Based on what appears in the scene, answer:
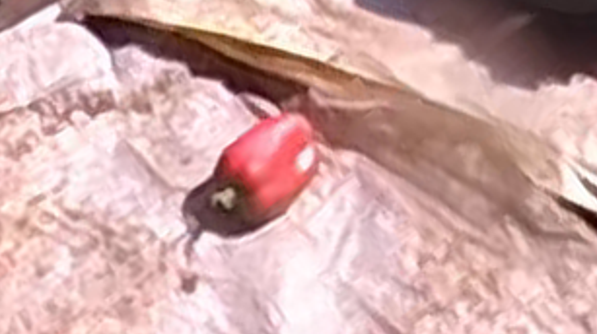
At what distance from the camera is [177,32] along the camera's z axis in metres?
1.341

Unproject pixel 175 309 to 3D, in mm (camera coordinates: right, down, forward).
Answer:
(-101, 118, 1222)

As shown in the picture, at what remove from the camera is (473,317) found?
1230mm

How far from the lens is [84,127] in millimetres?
1323

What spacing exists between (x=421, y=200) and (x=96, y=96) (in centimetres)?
30.8

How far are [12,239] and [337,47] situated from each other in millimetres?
343

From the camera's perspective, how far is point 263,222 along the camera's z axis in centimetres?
127.0

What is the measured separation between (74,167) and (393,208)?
28.3cm

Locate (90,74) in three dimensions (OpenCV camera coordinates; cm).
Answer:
(-18.9, -8.4, 134.3)

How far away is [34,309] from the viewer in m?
1.220

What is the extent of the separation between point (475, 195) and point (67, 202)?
0.355m

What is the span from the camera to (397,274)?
1259 millimetres

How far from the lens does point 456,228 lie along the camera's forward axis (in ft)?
4.211

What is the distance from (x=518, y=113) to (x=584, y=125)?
0.059 meters

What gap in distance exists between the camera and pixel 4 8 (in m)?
1.362

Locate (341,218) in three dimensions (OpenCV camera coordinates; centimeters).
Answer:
(3.7, 4.5, 128.3)

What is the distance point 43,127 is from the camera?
51.92 inches

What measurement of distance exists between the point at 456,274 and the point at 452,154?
0.109 meters
